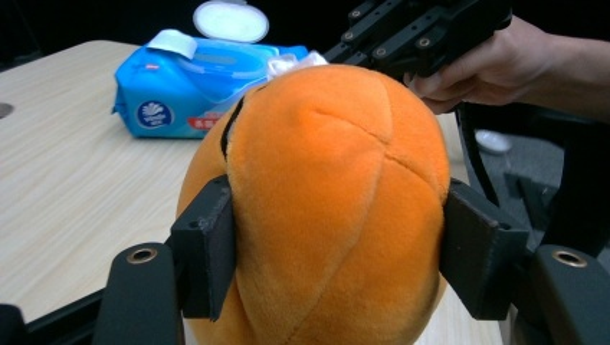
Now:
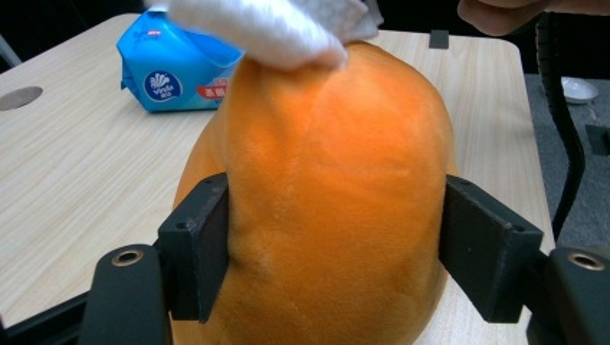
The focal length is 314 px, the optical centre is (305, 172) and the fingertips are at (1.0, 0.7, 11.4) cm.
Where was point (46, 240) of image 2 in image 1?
[34, 255]
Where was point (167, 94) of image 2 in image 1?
[158, 122]
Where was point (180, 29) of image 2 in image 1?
[177, 66]
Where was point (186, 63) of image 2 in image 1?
[180, 96]
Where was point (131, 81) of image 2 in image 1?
[123, 107]
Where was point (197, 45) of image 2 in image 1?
[193, 81]
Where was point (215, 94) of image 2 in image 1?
[203, 125]
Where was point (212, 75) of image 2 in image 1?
[204, 109]
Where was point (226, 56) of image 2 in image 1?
[220, 94]
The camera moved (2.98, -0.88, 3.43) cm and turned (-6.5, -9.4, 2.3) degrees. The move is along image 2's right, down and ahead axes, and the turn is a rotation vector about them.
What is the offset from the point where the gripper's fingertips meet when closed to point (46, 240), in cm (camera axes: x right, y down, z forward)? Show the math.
Same point in image 1: (34, 255)
Lens distortion: small
With the camera's turn undone = (34, 255) rotated by (6.5, 9.4, -2.3) degrees = (120, 219)
Disparity in x = 120 - 46 = 74 px
Pixels from centre = 120 - 305 = -185 px
Depth = (focal length * move right - pixels from centre * move ahead) / disparity = (314 * 2.98 - (-185) * 3.43) / 74 = (935.72 - (-634.55)) / 74 = 1570.27 / 74 = 21.2 cm
Right of the camera: about -17.7 cm
Down from the camera: about 4.7 cm
Offset = (right, down, depth) - fingertips = (-17.7, 4.7, 21.2) - (1.0, 0.7, 11.4) = (-18.7, 4.0, 9.8) cm
Between the fingers? no
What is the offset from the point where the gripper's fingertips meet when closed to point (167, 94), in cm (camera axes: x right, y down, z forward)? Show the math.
Same point in image 1: (158, 122)
Lens distortion: small
With the camera's turn undone = (158, 122) rotated by (6.5, 9.4, -2.3) degrees = (212, 94)
Disparity in x = 212 - 167 = 45 px
Pixels from centre = 212 - 305 = -93 px
Depth = (focal length * move right - pixels from centre * move ahead) / disparity = (314 * 2.98 - (-93) * 3.43) / 45 = (935.72 - (-318.99)) / 45 = 1254.71 / 45 = 27.9 cm
Right of the camera: about -12.4 cm
Down from the camera: about -7.1 cm
Offset = (right, down, depth) - fingertips = (-12.4, -7.1, 27.9) - (1.0, 0.7, 11.4) = (-13.4, -7.8, 16.5) cm
Between the fingers? no
